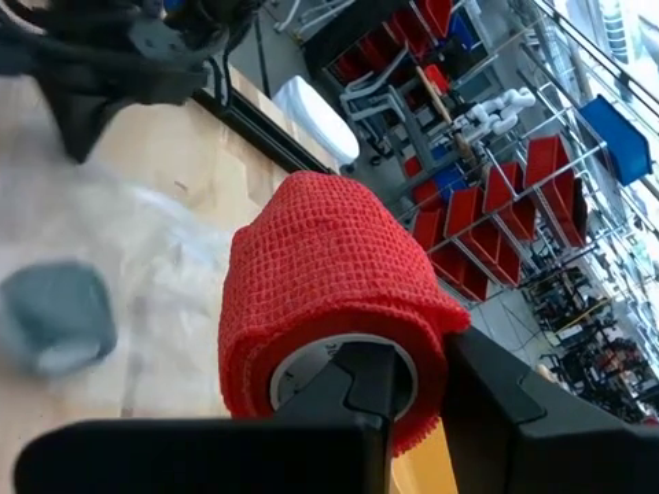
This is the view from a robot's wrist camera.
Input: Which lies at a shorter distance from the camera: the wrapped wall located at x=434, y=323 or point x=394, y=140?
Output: the wrapped wall located at x=434, y=323
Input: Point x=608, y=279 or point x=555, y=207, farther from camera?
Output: point x=608, y=279
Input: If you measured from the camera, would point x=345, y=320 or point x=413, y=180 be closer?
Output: point x=345, y=320
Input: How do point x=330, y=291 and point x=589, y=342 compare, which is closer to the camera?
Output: point x=330, y=291
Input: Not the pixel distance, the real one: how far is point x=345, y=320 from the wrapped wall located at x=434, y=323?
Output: 0.02 meters
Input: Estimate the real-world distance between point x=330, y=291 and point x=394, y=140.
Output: 3.89 meters
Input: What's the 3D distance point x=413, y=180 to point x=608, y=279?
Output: 2.22 meters
